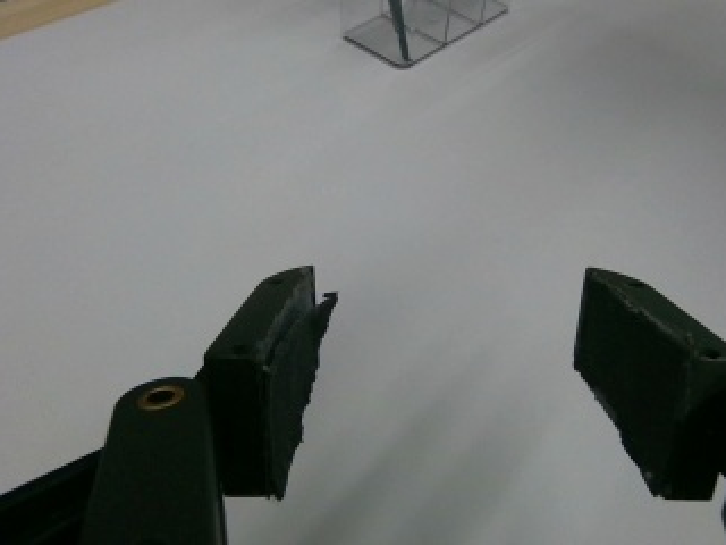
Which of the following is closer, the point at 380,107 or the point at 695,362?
the point at 695,362

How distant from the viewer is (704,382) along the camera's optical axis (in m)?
0.065

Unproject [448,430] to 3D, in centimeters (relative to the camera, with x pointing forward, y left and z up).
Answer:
(18.0, -3.2, -5.8)

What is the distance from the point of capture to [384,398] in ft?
0.615

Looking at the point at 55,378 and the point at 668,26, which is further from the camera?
the point at 668,26

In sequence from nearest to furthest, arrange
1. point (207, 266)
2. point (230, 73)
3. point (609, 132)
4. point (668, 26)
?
1. point (207, 266)
2. point (609, 132)
3. point (230, 73)
4. point (668, 26)

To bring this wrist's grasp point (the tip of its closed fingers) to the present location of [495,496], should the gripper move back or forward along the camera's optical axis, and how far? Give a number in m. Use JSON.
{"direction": "forward", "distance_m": 0.054}

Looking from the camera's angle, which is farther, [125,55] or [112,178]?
[125,55]

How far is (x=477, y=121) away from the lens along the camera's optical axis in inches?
11.23

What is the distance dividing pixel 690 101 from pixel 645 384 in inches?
12.15

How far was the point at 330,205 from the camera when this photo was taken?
0.246 metres

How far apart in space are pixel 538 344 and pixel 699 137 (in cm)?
18.8

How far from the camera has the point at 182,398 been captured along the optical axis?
0.069 m

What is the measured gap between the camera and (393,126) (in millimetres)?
282

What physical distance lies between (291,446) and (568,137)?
25.8cm

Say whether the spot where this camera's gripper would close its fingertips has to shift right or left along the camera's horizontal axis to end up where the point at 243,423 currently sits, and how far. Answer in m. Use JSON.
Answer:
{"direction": "left", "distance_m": 0.037}

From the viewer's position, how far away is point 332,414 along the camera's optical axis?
18.4 cm

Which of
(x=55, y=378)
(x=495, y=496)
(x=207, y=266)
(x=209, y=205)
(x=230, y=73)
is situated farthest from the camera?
(x=230, y=73)

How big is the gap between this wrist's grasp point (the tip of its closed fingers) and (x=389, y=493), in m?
0.088

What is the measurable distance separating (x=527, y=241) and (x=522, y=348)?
0.191ft

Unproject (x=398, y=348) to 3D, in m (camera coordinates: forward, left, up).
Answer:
(0.200, -0.015, -0.031)

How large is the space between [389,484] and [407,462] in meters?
0.010

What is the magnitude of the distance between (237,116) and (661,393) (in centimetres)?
26.7

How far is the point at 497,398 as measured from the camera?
18.7 cm

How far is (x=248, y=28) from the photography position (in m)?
0.344

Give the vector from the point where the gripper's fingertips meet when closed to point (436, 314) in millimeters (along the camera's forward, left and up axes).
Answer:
(97, -12, -10)

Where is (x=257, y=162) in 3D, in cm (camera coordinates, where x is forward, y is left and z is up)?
(26.5, 5.5, 5.8)
